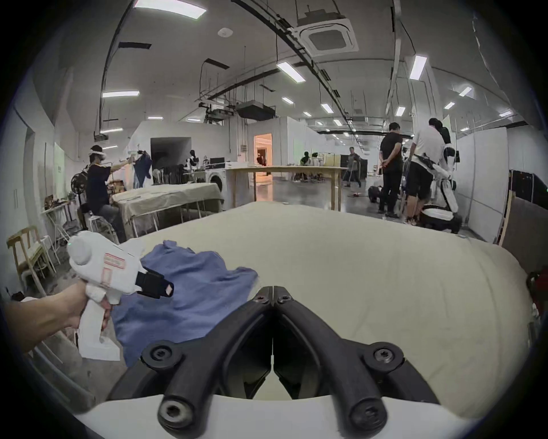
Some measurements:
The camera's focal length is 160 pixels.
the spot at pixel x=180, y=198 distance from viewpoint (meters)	1.5
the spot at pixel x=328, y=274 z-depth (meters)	0.4
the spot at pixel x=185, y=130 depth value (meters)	5.6
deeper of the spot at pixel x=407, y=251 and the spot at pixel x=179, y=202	spot at pixel x=179, y=202
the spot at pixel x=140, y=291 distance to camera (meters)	0.2
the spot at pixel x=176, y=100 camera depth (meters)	4.9
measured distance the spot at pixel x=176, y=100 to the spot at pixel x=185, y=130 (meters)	1.6
